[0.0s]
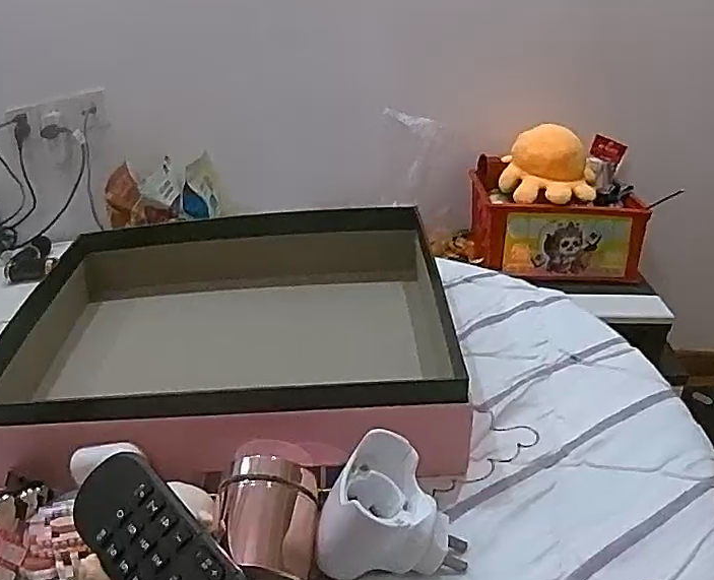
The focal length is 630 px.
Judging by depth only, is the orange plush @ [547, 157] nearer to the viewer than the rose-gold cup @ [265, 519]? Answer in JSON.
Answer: {"value": false}
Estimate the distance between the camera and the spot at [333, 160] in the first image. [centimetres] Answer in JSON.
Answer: {"value_cm": 131.2}
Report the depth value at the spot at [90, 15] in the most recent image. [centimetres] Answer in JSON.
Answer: {"value_cm": 116.2}
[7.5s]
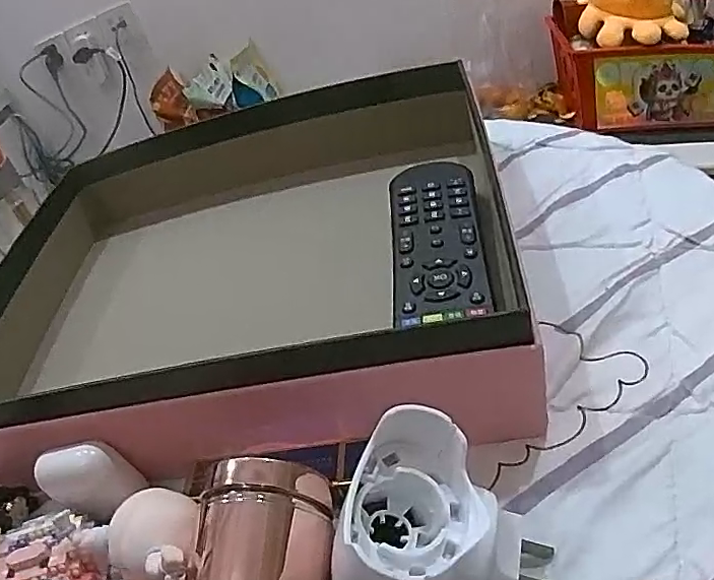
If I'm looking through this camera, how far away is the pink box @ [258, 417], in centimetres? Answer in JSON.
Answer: {"value_cm": 21.9}
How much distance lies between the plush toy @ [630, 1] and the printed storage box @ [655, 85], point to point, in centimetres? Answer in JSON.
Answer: {"value_cm": 14.8}
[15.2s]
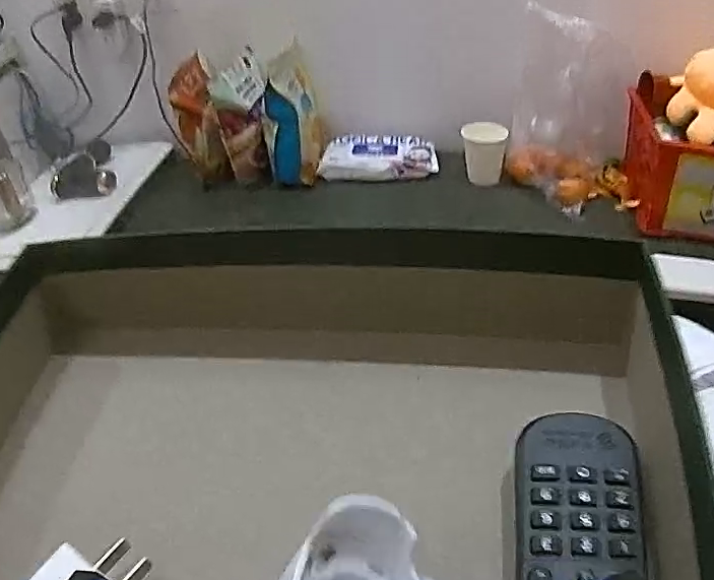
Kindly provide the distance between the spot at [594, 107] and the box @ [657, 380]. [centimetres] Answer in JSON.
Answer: {"value_cm": 85.1}
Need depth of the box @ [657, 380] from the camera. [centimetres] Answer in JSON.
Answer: {"value_cm": 20.3}
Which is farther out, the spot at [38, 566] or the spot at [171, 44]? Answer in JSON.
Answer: {"value": "spot at [171, 44]"}
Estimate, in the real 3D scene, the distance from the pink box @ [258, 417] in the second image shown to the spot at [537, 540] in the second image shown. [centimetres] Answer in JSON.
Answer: {"value_cm": 10.6}
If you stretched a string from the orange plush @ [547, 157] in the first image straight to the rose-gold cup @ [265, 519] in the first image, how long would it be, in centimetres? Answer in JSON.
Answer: {"value_cm": 102.4}
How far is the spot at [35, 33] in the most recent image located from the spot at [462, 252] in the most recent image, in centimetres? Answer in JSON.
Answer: {"value_cm": 116.3}
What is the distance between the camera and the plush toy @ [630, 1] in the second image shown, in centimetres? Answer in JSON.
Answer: {"value_cm": 87.9}
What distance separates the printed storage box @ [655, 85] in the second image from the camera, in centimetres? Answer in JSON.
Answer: {"value_cm": 92.4}
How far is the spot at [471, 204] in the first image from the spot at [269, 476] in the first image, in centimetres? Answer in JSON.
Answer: {"value_cm": 114.5}
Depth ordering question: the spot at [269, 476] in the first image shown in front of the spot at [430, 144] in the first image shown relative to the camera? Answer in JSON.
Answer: {"value": true}
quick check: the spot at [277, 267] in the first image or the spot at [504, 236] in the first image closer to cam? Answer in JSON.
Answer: {"value": "spot at [277, 267] in the first image"}
